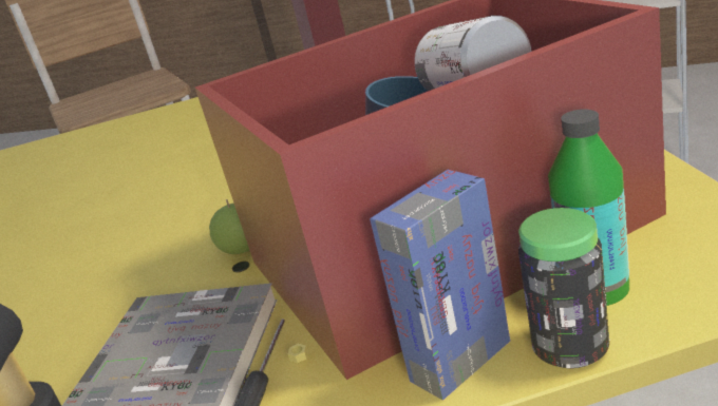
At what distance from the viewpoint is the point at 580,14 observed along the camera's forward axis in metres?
0.735

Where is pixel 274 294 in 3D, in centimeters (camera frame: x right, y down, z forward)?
(-9.1, 9.9, 78.6)

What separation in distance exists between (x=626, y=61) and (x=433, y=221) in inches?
10.63

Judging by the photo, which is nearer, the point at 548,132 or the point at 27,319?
the point at 548,132

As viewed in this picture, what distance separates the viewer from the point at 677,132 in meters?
2.378

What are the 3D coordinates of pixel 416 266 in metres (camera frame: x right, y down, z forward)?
(0.042, 0.046, 0.532)

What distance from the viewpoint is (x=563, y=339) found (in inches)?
22.39

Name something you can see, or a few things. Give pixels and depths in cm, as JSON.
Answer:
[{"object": "can", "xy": [468, 50], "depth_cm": 64.2}, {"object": "screwdriver", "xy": [253, 388], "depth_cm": 62.7}, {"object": "box", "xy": [442, 279], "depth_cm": 55.5}, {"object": "nut", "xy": [298, 353], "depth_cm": 67.2}]

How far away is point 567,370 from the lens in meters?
0.587

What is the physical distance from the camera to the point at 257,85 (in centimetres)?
77.4

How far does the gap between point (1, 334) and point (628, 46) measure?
23.75 inches

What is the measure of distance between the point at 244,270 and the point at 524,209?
34.4 centimetres

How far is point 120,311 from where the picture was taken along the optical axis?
0.826 m

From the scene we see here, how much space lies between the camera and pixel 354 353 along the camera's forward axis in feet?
2.073

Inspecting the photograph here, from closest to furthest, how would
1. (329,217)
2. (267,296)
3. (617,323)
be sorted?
(329,217) < (617,323) < (267,296)

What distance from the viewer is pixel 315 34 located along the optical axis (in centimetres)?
226.7

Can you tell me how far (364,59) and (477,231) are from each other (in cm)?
32.2

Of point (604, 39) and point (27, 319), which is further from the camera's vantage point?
point (27, 319)
